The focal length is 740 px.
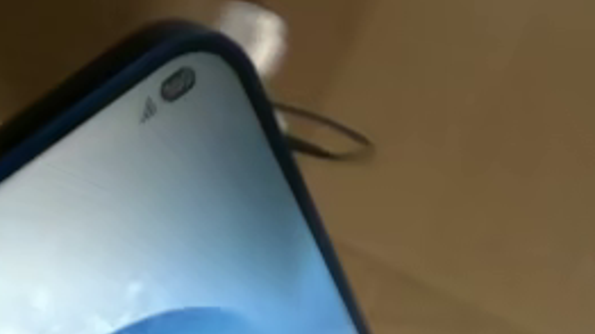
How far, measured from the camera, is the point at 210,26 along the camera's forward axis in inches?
19.21

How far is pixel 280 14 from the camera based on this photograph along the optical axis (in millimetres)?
610

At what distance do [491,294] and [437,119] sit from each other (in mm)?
214

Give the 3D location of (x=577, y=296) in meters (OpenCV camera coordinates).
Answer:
(0.314, 0.147, 0.838)

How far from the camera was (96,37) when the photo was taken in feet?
1.169

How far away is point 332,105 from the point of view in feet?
2.994

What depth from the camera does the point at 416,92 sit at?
2.911ft

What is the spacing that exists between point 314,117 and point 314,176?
0.253 ft

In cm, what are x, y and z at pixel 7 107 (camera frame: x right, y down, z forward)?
(-12.4, -2.5, 31.1)

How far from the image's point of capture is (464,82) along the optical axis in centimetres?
87.3

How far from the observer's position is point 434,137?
34.72 inches

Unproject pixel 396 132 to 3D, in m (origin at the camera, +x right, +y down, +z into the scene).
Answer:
(0.116, -0.040, 0.894)

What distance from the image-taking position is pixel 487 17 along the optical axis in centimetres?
86.7

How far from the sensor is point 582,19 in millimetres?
837
